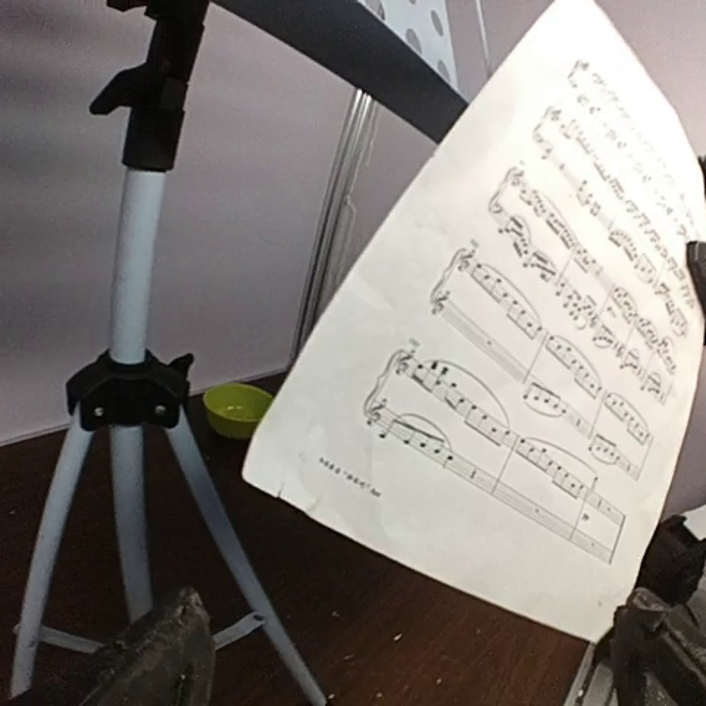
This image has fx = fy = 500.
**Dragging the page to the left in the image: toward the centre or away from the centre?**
toward the centre

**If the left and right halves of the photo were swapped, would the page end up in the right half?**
no

